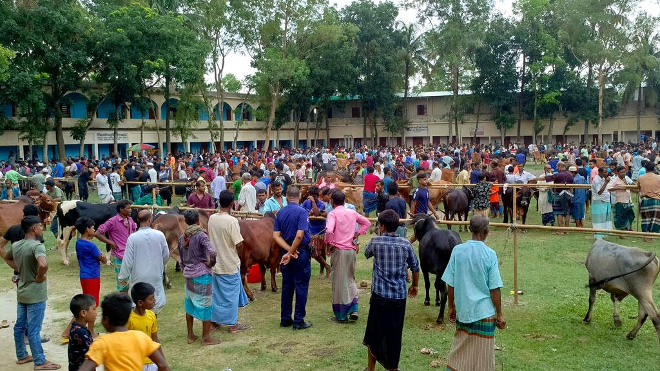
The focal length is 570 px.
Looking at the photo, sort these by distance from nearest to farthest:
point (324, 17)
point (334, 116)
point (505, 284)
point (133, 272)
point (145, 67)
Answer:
point (133, 272)
point (505, 284)
point (145, 67)
point (324, 17)
point (334, 116)

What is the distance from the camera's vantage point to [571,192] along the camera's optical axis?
1370 centimetres

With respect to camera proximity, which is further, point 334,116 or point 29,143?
point 334,116

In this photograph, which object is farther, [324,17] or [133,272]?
[324,17]

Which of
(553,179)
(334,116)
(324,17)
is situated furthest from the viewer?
(334,116)

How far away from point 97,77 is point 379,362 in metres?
30.5

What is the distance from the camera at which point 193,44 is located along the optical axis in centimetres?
3384

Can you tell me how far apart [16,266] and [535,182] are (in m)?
12.7

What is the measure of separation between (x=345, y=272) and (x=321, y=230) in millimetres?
2062

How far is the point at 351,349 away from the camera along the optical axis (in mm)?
6539

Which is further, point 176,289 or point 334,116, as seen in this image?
point 334,116

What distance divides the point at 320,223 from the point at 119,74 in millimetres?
25295

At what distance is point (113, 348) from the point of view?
3.83 metres

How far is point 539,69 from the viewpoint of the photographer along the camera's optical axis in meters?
44.2

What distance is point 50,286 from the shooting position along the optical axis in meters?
9.80

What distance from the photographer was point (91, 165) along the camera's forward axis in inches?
901

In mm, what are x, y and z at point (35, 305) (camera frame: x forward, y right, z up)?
(6117, -3170, -1295)

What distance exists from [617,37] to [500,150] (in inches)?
560

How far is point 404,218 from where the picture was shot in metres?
8.80

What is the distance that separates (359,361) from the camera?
6.20 m

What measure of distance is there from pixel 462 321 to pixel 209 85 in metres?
41.1

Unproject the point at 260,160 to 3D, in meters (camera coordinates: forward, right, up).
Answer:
(25.23, -3.08, 1.10)

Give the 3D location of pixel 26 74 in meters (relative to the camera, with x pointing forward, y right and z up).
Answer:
(26.50, -14.18, 5.19)
